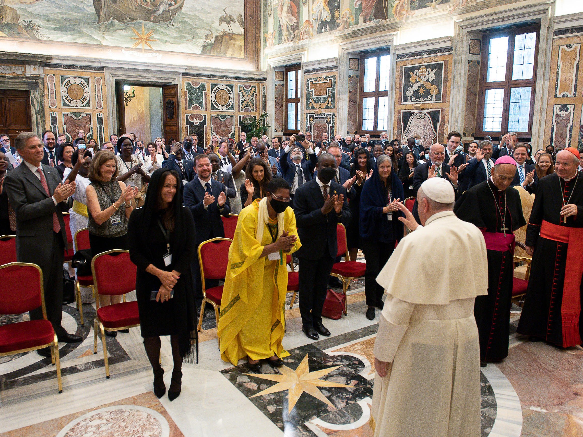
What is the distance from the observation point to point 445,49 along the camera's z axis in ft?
39.6

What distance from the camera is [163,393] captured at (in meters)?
3.54

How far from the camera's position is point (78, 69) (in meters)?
16.0

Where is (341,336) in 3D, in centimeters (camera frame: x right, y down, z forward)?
(51, 120, 463)

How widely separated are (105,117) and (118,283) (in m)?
14.3

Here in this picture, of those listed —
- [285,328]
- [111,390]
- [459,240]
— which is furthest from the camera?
[285,328]

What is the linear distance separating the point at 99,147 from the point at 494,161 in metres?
12.0

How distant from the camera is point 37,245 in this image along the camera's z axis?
408 centimetres

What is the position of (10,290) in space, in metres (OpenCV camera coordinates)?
(-2.27, 0.58, 3.71)

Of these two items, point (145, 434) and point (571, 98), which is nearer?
point (145, 434)

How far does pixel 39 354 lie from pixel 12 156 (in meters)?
6.92

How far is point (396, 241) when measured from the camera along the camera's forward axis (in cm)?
562

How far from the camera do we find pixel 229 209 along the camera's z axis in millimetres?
5564

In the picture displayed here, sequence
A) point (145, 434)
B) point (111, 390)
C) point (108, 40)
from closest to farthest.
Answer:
1. point (145, 434)
2. point (111, 390)
3. point (108, 40)

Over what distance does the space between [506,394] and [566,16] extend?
9.22m

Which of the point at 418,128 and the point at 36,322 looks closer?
the point at 36,322

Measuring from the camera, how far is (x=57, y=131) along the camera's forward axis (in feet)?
52.2

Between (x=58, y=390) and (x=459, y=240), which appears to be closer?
(x=459, y=240)

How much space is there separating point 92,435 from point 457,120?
37.2ft

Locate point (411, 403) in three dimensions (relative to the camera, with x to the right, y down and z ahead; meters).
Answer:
(0.62, 0.96, 2.35)

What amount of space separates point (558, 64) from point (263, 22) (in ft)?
41.6

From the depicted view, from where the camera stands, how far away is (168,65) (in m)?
17.6

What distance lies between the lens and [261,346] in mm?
4050
